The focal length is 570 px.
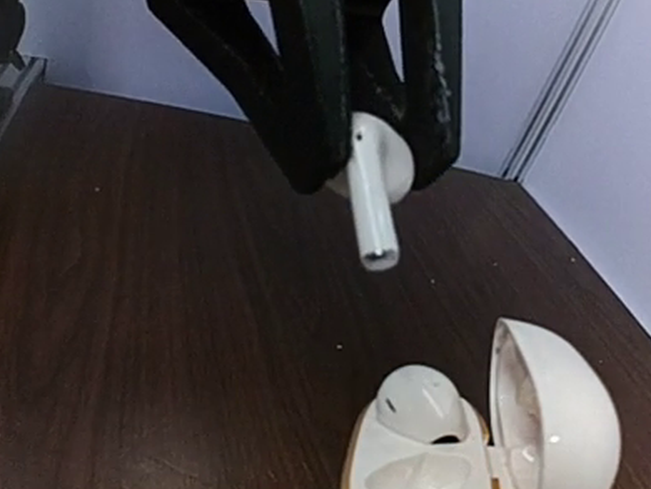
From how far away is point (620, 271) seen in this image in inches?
26.68

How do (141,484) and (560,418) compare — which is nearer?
(560,418)

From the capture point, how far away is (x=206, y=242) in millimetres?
456

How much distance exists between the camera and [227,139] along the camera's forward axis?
2.037ft

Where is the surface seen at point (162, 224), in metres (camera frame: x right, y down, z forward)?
(-0.134, -0.016, 0.455)

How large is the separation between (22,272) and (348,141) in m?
0.343

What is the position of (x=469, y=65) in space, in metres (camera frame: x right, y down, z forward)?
(0.204, -0.258, 0.769)

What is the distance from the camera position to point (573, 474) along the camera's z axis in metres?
0.070

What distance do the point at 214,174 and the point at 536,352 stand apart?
48.8 cm

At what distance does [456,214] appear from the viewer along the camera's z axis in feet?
2.194

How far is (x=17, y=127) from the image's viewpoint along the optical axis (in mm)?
491

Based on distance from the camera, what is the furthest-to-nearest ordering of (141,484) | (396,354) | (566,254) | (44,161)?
(566,254) > (44,161) > (396,354) > (141,484)

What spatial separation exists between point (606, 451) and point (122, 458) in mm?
268

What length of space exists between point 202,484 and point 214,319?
0.132m

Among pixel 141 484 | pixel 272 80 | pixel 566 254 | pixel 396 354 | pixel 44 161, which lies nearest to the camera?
pixel 272 80

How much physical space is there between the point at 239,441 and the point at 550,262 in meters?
0.474

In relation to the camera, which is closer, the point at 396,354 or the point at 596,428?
the point at 596,428

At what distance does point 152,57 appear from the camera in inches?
25.71

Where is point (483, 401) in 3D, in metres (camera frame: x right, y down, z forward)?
(0.119, 0.121, 0.412)

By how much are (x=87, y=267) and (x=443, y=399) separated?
349mm

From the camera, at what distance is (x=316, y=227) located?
533 mm

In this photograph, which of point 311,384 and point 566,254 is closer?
point 311,384

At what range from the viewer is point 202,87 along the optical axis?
69.2 cm
